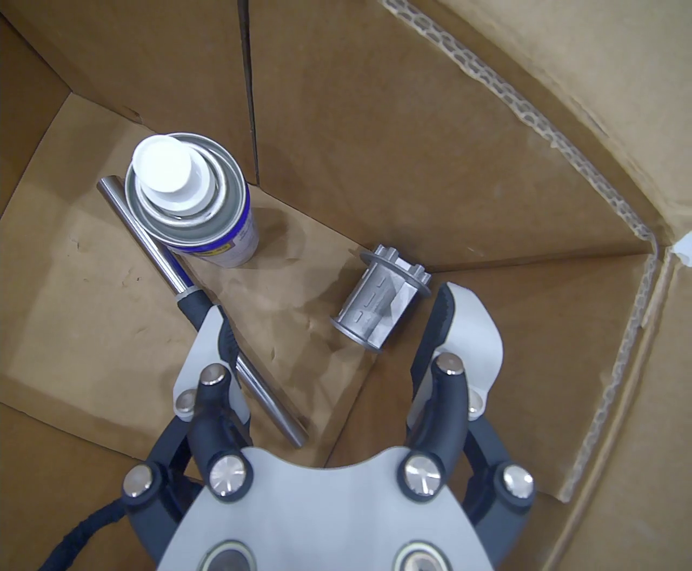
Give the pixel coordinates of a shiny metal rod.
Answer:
(156, 243)

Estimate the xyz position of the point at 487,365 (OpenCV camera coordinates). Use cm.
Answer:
(4.6, 2.5, 8.1)

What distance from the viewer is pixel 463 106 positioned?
65mm

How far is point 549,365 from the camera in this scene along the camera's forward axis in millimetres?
96

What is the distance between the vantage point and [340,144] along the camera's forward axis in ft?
0.34

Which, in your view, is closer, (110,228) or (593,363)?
(593,363)

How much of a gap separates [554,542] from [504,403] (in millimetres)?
45

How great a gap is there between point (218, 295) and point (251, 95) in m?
0.13

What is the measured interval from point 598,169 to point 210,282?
0.674ft

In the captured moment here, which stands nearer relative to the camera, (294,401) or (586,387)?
(586,387)

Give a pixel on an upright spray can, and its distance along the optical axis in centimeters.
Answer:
[189,199], 9.0 centimeters

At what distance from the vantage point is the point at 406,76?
2.50 inches

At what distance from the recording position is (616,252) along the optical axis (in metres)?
0.09

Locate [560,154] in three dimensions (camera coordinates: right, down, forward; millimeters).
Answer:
(58, -35, 65)

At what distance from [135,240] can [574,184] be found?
0.22m

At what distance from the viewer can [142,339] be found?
17.4cm

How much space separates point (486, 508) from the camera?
0.204 ft

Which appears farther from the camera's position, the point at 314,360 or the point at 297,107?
the point at 314,360

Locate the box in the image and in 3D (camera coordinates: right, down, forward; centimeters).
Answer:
(487,135), at (4.1, -4.2, 7.0)

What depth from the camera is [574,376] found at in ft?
0.28
